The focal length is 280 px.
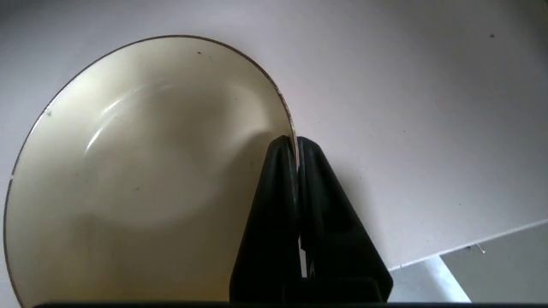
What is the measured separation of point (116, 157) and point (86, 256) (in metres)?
0.06

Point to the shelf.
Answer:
[411,111]

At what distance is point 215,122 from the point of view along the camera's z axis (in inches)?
6.66

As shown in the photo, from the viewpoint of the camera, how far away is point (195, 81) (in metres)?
0.17

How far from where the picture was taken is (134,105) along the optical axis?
181 millimetres

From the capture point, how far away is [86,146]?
0.18 meters

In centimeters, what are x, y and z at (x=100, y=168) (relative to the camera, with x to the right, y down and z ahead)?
(-10.9, 1.0, 17.5)

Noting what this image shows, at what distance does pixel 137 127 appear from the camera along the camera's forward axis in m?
0.18

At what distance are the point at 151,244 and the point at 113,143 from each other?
70 mm

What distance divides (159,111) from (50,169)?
0.07 metres

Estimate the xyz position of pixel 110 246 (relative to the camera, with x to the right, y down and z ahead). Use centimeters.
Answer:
(-9.5, 5.4, 16.1)

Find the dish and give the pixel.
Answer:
[146,171]

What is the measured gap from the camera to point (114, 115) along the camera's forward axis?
7.13 inches

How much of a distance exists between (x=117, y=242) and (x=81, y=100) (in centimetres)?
9.0

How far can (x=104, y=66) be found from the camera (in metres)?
0.17

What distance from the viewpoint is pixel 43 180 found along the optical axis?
0.16m
